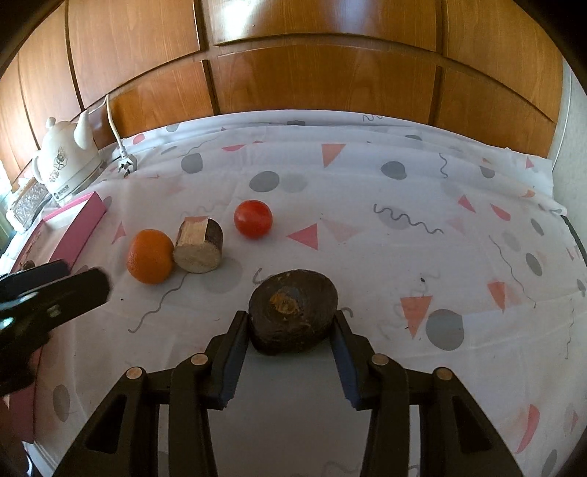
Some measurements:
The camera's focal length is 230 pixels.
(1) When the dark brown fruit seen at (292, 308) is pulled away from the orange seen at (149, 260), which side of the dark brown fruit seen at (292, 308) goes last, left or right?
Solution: Left.
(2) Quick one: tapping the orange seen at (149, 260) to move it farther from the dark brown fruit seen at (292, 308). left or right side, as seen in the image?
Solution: Right.
